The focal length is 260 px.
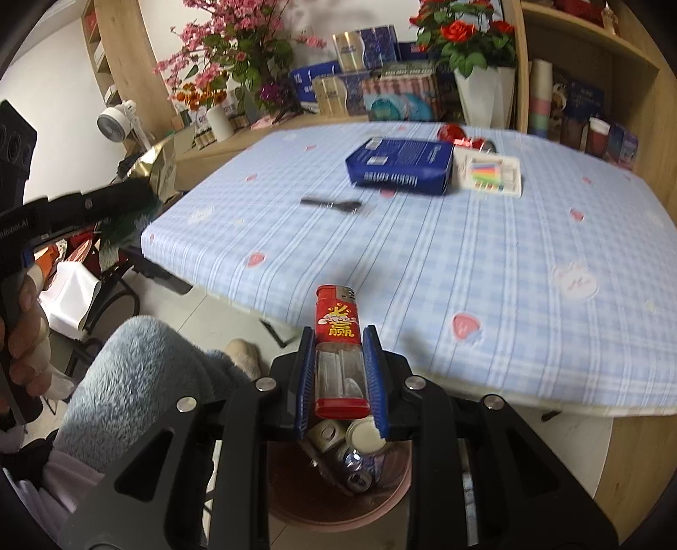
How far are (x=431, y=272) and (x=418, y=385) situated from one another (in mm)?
189

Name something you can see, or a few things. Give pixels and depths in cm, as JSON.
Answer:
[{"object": "red lighter", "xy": [337, 326], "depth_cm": 12.9}]

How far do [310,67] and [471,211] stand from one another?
3.178 ft

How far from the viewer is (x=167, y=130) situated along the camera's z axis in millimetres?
1470

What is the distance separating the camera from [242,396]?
0.232 feet

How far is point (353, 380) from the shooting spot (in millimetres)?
104

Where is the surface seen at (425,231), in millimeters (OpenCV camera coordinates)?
(101, -47, 292)

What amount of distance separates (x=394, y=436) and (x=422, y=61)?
89.7 cm

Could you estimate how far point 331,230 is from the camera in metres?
0.33

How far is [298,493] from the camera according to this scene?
31.7 cm

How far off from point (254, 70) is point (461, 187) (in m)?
1.06

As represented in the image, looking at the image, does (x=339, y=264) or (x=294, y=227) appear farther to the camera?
(x=294, y=227)

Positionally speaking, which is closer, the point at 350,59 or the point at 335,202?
the point at 335,202

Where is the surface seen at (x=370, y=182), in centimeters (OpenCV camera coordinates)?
(4.7, -13.0, 36.6)

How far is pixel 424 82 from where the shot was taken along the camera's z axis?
1.631 ft

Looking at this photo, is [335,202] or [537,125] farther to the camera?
[537,125]

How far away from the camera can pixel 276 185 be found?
0.47m

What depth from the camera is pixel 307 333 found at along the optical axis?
11.7 centimetres
